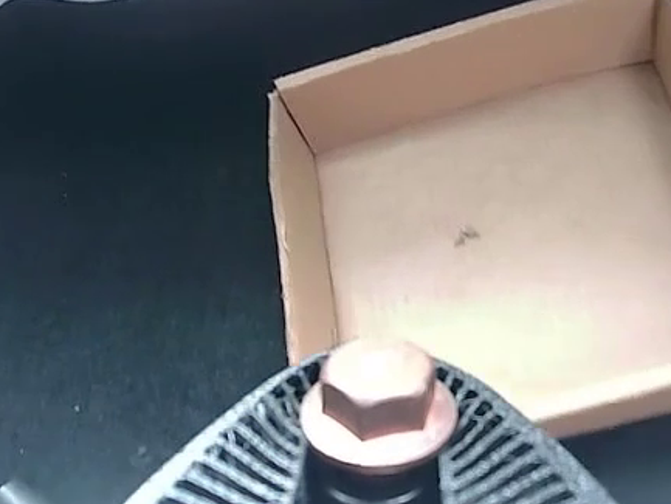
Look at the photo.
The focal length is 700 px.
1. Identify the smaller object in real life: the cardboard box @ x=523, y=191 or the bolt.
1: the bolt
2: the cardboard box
1: the bolt
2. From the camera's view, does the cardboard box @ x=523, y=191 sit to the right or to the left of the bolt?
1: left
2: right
2: right
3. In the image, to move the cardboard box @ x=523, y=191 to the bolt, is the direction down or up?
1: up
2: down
2: down
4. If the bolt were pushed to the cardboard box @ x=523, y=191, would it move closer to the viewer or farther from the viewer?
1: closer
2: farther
2: farther
